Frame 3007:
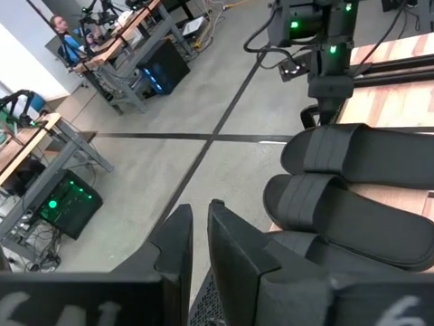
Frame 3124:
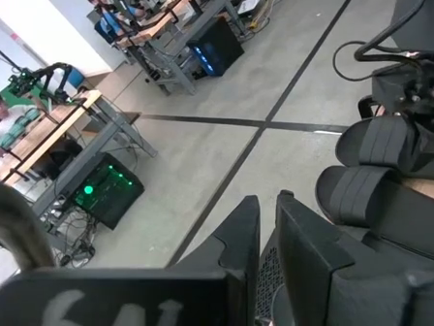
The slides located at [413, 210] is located 40.8 centimeters from the end effector's fingertips.
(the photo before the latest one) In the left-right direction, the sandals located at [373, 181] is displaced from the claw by 29.4 centimeters to the right.
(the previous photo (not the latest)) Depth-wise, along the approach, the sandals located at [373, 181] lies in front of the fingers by 31.7 centimeters.
